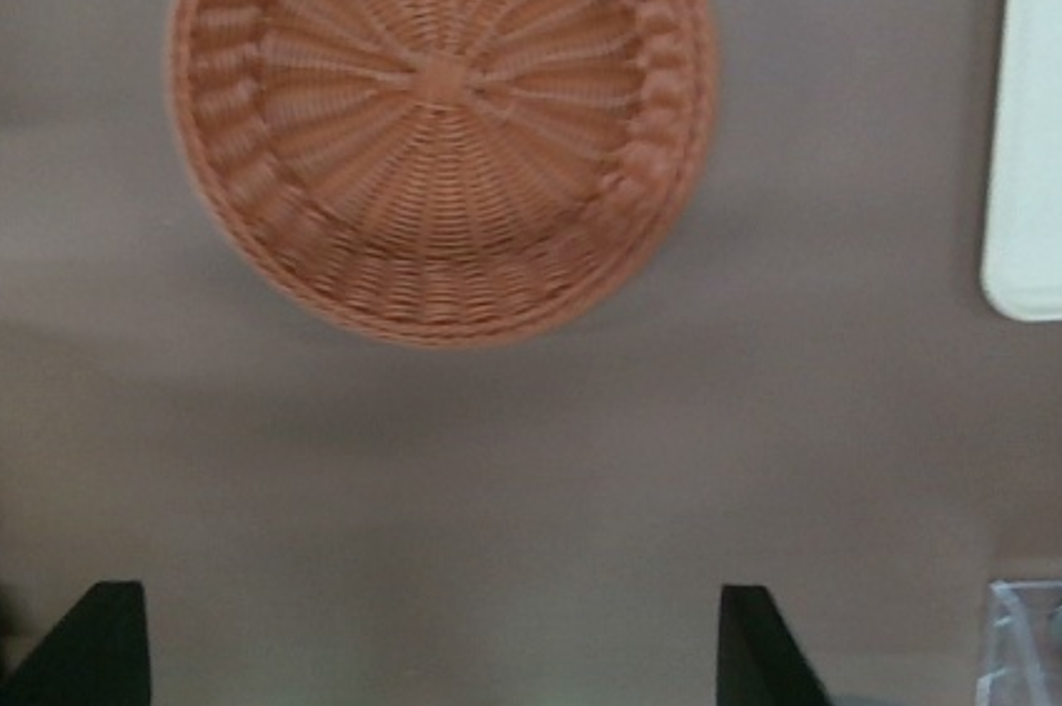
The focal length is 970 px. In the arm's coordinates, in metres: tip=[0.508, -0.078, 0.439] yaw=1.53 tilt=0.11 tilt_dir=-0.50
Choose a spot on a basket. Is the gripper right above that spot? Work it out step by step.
Basket: pixel (447, 51)
Where the gripper would land: (521, 191)
Offset right in the picture ~ -0.042 m
Offset up in the picture ~ 0.081 m
Picture right, in the arm's axes = (cos(yaw), sin(yaw)) = (cos(1.53), sin(1.53)) = (0.041, 0.999)
Picture up, in the arm's axes = (-sin(yaw), cos(yaw)) = (-0.999, 0.041)
Move = offset right * picture right + offset up * picture up = -0.042 * (0.041, 0.999) + 0.081 * (-0.999, 0.041) = (-0.083, -0.039) m
Goal = tip + move = (0.508, -0.078) + (-0.083, -0.039) = (0.425, -0.117) m
Length of the move = sqrt((-0.083)**2 + (-0.039)**2) = 0.092 m
Lined up (within 0.02 m)? 0.092 >= 0.02, so no
